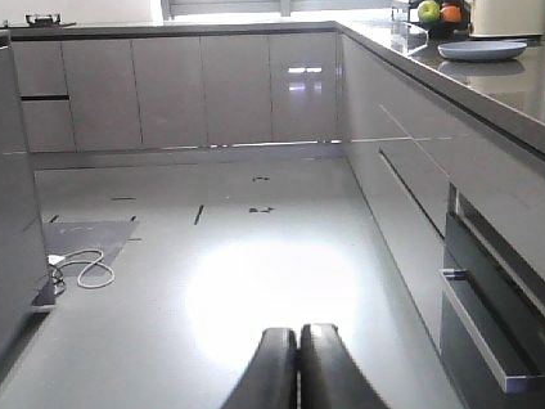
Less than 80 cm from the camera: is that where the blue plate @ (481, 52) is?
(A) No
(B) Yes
(A) No
